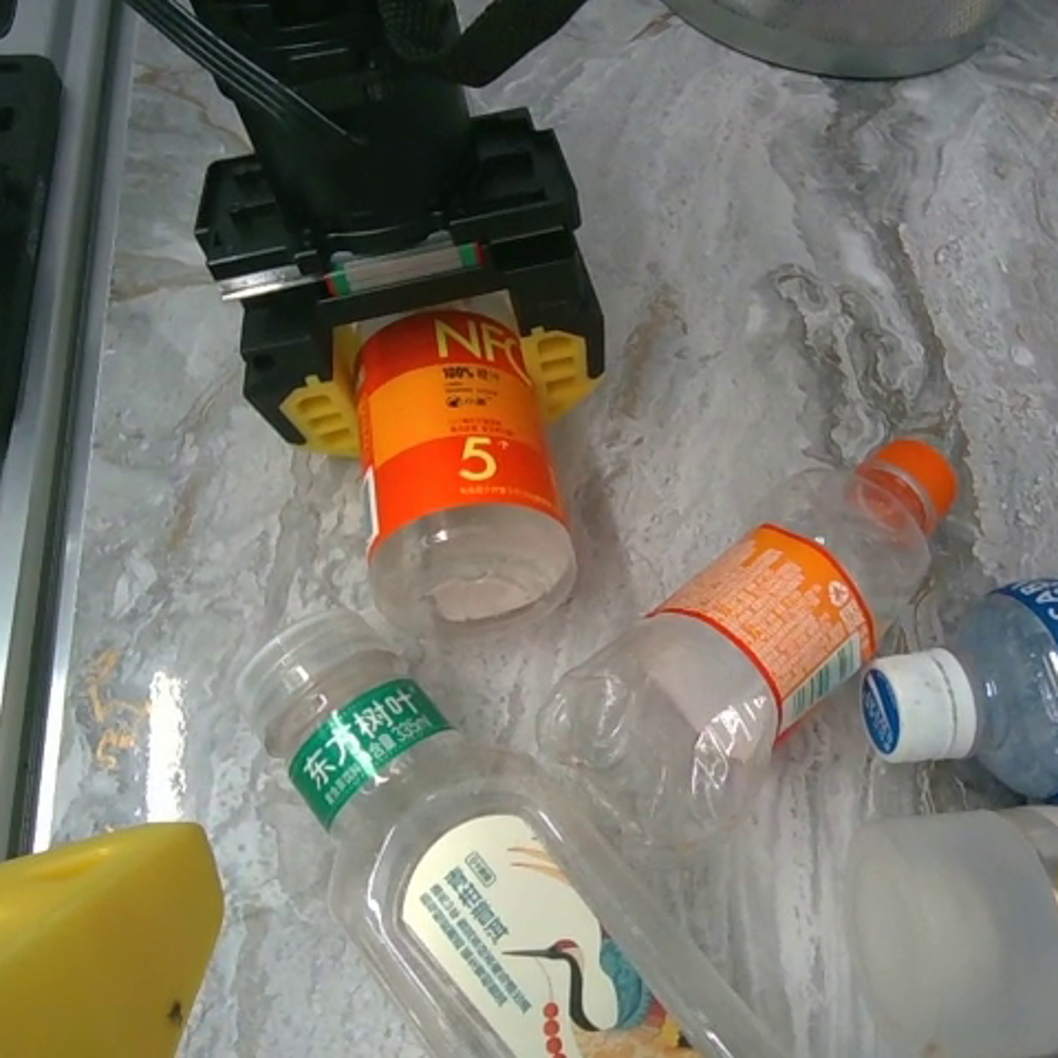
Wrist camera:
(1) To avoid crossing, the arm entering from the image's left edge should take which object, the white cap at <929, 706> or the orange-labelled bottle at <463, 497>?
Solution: the orange-labelled bottle
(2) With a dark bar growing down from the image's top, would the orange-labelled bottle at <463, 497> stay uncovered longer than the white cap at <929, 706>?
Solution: no
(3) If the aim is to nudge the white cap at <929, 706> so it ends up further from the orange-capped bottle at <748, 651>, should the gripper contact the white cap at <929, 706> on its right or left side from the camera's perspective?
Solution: left
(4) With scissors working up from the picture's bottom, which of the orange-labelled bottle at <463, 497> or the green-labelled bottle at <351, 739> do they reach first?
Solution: the green-labelled bottle
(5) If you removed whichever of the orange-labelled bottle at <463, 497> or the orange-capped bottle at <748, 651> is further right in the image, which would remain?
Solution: the orange-labelled bottle
